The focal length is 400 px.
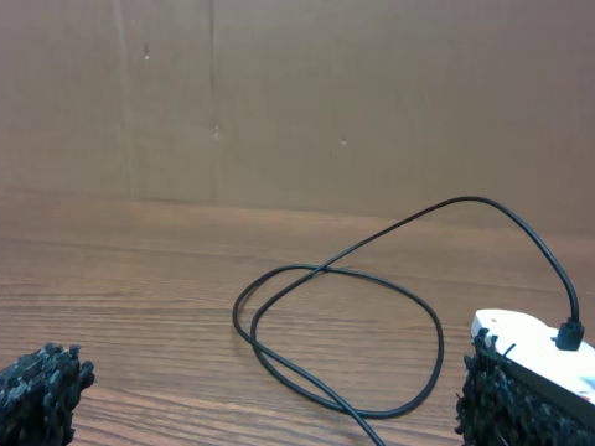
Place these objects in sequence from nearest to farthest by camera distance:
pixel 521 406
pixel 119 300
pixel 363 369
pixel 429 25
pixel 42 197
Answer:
1. pixel 521 406
2. pixel 363 369
3. pixel 119 300
4. pixel 429 25
5. pixel 42 197

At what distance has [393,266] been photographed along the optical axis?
1.643 ft

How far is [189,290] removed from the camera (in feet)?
1.416

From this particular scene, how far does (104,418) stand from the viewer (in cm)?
28.4

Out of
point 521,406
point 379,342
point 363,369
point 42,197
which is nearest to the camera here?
point 521,406

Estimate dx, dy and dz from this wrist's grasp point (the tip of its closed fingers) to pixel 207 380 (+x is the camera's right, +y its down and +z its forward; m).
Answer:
(-0.068, 0.094, 0.228)

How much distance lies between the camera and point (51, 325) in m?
0.369

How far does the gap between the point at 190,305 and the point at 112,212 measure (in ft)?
0.925

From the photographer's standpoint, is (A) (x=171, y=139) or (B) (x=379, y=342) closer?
(B) (x=379, y=342)

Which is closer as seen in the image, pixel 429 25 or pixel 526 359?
pixel 526 359

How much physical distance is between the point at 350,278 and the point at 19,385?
419 mm

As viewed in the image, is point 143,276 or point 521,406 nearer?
point 521,406

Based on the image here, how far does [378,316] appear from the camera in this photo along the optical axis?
16.17 inches

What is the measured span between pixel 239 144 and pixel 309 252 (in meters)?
0.208

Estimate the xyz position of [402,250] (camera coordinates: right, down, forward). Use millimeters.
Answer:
(137, 37, 538)

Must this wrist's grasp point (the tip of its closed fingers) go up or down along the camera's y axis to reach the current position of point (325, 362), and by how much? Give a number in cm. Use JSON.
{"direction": "down", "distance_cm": 8.6}

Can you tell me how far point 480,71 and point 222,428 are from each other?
20.60 inches

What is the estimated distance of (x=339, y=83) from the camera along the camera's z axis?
56.4 centimetres

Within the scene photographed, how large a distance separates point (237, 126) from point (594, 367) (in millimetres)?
495

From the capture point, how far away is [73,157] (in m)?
0.641

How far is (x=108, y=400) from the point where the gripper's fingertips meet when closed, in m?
0.267

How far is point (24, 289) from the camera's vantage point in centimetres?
41.7

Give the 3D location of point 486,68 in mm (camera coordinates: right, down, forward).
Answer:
(248, -204, 540)

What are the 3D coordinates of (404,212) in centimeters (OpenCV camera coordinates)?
(16.5, -1.6, 63.2)

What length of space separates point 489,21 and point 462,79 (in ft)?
0.240

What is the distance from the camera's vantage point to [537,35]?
51.9 cm

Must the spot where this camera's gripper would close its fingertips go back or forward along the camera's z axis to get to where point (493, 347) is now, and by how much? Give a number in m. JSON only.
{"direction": "forward", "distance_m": 0.215}
